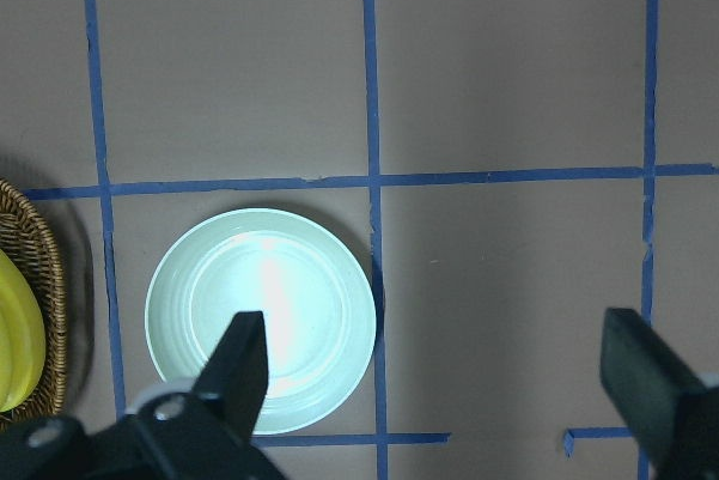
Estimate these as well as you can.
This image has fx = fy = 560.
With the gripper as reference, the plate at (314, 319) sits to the left.
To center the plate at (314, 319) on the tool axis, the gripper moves 8.7 cm left and 14.1 cm down.
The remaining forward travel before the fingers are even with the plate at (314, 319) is 30.8 cm.
